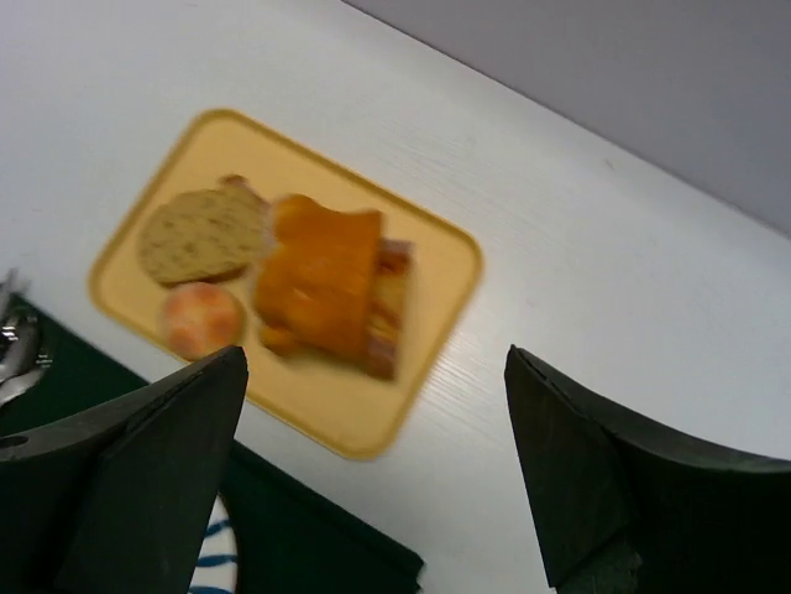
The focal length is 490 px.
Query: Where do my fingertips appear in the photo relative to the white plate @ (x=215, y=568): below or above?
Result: Above
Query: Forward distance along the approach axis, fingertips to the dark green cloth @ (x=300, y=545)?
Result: Approx. 10 millimetres
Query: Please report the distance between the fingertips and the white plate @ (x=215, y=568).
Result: Approx. 326 millimetres
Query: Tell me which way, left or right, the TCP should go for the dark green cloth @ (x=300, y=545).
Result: Left
